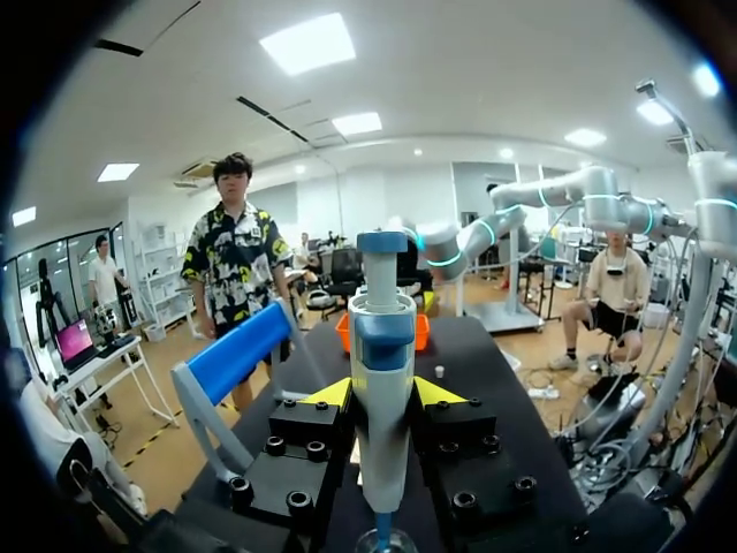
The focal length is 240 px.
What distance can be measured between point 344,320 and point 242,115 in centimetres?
262.3

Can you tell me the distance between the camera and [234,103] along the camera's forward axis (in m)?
1.547

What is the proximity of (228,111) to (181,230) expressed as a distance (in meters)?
3.260

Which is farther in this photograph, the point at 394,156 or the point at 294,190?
the point at 294,190

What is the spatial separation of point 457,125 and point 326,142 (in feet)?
6.876

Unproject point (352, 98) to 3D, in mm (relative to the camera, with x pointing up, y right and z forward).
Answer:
(2083, -299, 2087)

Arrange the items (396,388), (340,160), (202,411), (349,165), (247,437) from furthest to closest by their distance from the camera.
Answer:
(349,165), (340,160), (247,437), (202,411), (396,388)

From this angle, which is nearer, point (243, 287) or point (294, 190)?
point (243, 287)

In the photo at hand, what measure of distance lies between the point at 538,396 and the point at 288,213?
6.075 m

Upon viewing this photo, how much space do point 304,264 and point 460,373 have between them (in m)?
4.513

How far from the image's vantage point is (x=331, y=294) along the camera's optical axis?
3042 mm

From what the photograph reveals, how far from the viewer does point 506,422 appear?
405 mm

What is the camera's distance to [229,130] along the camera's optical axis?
208.5cm

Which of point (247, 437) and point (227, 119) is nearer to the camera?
point (247, 437)

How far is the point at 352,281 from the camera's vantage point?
3449 mm

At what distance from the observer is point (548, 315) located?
2.357m

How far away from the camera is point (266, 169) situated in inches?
151.72

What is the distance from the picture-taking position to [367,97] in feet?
6.889

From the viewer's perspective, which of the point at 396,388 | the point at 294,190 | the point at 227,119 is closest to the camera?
the point at 396,388

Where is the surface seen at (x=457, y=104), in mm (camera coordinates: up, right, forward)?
(2275, 960, 2288)

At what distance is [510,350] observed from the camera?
6.406 ft

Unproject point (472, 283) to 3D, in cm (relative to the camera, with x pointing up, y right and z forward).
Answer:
(7.3, 170.2, 428.9)

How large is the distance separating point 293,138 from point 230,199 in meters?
2.863
